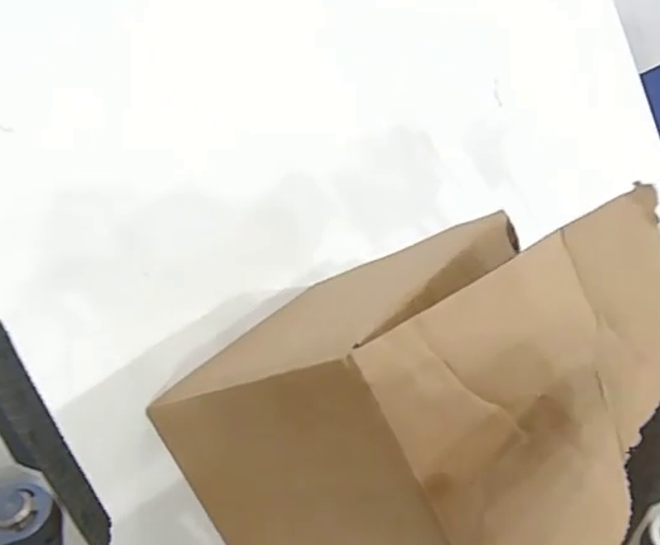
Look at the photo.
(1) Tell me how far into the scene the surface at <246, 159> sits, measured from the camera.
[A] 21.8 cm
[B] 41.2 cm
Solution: A
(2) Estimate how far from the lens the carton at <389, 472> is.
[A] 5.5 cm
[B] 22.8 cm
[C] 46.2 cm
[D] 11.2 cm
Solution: D
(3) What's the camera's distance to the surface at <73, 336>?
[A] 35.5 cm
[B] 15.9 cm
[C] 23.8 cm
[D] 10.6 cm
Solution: B
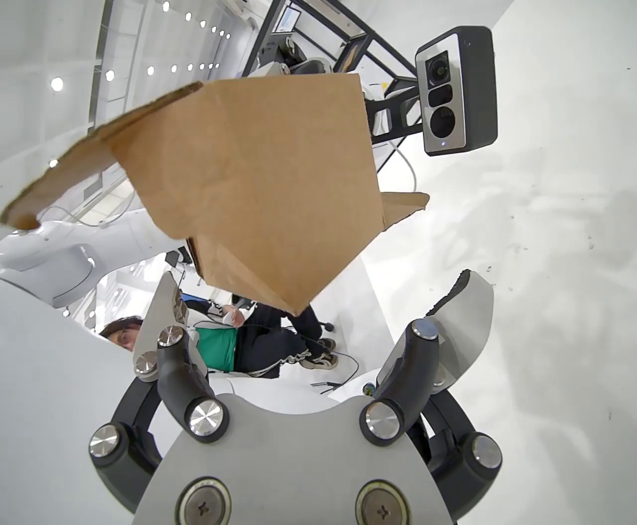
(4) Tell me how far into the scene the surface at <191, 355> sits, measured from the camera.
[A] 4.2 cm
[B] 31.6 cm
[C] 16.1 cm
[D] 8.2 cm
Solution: D
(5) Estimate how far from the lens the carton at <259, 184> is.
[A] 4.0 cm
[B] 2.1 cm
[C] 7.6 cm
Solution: C
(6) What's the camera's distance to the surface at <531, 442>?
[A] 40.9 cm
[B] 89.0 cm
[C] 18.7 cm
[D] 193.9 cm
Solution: C
